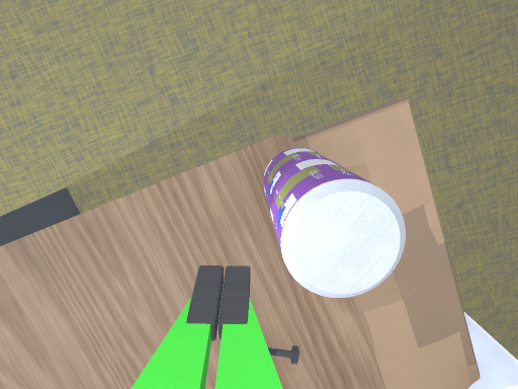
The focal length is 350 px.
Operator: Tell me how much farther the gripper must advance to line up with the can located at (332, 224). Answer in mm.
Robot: 27 mm ahead.
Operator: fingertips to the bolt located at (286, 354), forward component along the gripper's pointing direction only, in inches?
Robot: Around 4.4 in to go.
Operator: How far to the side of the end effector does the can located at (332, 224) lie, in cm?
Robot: It's 4.1 cm to the right.
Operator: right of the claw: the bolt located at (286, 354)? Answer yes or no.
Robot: yes
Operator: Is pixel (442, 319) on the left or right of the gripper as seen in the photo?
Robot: I'm going with right.
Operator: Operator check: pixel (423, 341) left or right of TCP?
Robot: Should be right.
